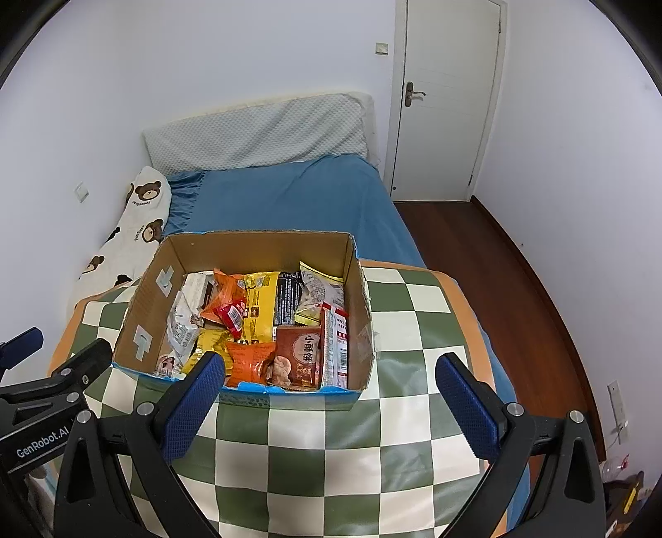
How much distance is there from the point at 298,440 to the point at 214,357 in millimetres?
269

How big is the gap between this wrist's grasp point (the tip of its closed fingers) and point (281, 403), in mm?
200

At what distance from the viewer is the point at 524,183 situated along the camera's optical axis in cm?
132.9

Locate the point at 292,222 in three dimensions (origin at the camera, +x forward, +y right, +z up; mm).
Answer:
(1092, -163, 250)

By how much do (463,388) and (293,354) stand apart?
265 mm

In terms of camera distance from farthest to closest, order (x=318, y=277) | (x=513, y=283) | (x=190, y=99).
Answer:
(x=513, y=283)
(x=190, y=99)
(x=318, y=277)

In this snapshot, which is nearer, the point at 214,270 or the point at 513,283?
the point at 214,270

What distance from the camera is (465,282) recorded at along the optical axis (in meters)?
1.44

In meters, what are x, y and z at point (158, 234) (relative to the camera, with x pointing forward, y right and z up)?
(1.039, -0.845, 0.223)

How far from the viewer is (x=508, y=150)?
137.8 cm

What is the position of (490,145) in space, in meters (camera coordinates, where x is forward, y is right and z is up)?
(1.540, 1.285, 1.071)

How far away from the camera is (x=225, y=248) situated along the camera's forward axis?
0.41m

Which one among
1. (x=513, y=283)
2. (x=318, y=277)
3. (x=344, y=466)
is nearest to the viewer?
(x=344, y=466)

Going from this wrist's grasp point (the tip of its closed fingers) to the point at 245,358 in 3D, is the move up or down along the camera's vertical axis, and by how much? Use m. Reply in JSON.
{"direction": "down", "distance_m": 0.068}

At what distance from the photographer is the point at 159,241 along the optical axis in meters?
1.04

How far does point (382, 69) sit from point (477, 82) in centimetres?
73.4

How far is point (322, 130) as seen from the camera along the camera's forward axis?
1396mm

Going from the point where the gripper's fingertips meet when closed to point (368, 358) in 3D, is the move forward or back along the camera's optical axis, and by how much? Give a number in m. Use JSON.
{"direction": "forward", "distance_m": 0.150}

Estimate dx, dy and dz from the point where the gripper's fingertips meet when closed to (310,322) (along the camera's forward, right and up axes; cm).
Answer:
(23.1, -2.8, -2.4)

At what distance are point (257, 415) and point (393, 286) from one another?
32.8cm

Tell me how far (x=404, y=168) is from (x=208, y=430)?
6.381ft

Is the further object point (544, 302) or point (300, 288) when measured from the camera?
point (544, 302)

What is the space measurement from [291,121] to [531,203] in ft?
5.56

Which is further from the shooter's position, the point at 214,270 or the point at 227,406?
the point at 214,270

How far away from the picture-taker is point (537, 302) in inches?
51.62

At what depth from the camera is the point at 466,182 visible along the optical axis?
73.97 inches

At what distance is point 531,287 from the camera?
54.78 inches
